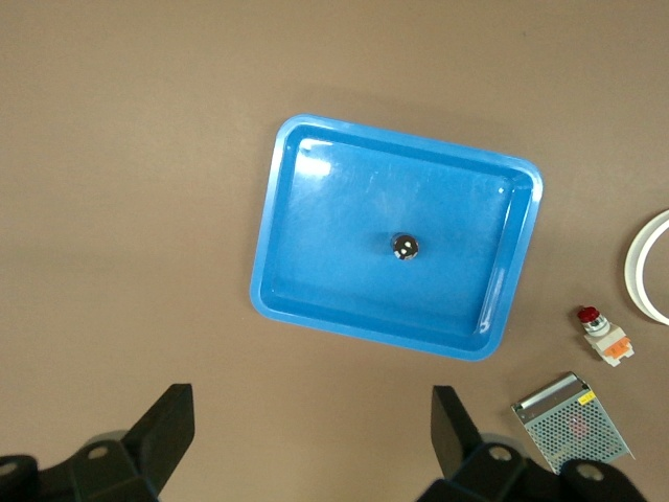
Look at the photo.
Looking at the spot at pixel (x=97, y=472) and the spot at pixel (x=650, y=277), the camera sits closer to the spot at pixel (x=97, y=472).
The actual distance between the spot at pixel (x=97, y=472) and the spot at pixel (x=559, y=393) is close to 58.8 cm.
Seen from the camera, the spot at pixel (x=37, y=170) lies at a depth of 54.2 cm.
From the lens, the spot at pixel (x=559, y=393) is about 54.4 cm away.
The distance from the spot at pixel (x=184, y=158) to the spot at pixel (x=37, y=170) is 20.4 cm.
